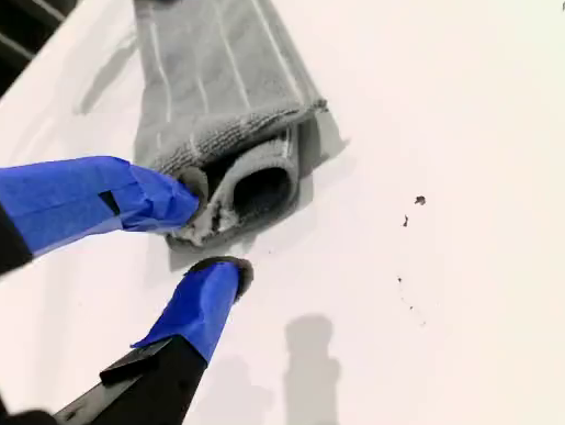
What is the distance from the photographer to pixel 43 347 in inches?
11.98

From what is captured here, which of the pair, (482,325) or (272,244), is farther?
(272,244)

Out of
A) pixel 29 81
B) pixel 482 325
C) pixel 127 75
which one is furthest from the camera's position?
pixel 29 81

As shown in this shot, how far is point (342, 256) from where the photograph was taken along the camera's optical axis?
0.597ft

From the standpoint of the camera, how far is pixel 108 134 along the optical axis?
1.359 feet

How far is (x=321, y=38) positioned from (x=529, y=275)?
161 millimetres

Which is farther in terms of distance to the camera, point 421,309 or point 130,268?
point 130,268

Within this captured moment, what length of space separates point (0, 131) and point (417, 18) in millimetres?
687

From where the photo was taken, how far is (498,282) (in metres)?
0.142

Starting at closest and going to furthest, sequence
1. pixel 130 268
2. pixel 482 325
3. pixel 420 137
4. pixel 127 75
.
pixel 482 325 < pixel 420 137 < pixel 130 268 < pixel 127 75

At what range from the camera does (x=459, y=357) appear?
140mm

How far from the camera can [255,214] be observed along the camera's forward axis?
0.214 metres

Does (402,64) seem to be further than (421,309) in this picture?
Yes

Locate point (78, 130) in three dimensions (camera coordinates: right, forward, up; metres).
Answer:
(-0.197, 0.477, 0.079)

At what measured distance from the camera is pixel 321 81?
23.5 centimetres

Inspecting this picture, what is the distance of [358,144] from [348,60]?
5.0 centimetres

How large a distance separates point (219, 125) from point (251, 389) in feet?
0.360

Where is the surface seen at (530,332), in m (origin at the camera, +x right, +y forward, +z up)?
(0.065, 0.131, -0.031)

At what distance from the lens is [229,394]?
0.188m

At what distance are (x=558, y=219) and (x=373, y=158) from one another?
7.2 centimetres

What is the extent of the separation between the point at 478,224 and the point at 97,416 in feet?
0.396

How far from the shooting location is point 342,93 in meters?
0.221

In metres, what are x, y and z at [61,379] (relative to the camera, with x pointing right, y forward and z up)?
(-0.122, 0.273, -0.092)
